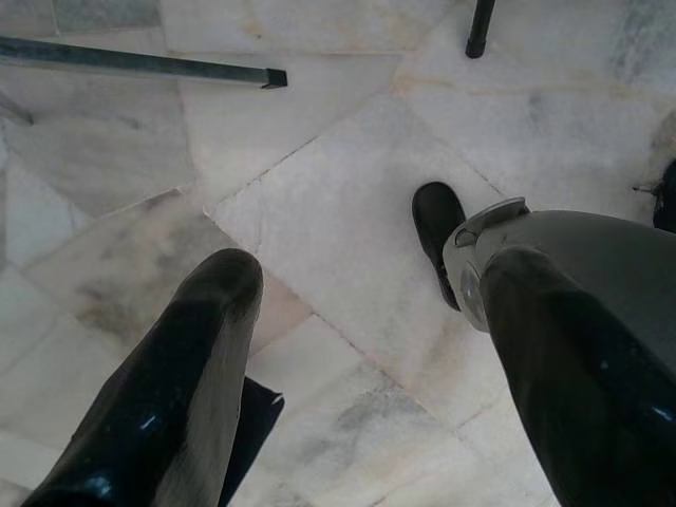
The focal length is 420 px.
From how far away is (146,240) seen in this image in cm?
64.5

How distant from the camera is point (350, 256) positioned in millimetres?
628

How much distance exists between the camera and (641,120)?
563 mm

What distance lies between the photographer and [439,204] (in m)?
0.581

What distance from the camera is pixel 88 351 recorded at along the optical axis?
68.9 cm

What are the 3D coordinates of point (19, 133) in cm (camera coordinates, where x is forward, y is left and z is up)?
(62.0, 47.5, 18.0)

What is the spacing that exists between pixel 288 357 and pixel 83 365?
0.349 m

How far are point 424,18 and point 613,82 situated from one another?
263mm

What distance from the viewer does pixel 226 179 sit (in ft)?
2.000

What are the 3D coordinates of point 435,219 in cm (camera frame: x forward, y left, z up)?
(57.7, -12.8, 4.9)

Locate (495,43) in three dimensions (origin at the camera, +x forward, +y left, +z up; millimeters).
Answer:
(562, -205, 282)

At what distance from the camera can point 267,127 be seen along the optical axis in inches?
23.33

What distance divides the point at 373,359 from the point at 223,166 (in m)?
0.363

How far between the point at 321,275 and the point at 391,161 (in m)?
0.193

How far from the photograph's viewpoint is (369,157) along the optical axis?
1.975ft

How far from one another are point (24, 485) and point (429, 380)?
73.9cm

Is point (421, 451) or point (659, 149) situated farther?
point (421, 451)

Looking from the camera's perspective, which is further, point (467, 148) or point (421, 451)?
point (421, 451)

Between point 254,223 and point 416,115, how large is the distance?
0.276m

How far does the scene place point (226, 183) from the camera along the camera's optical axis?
0.611m
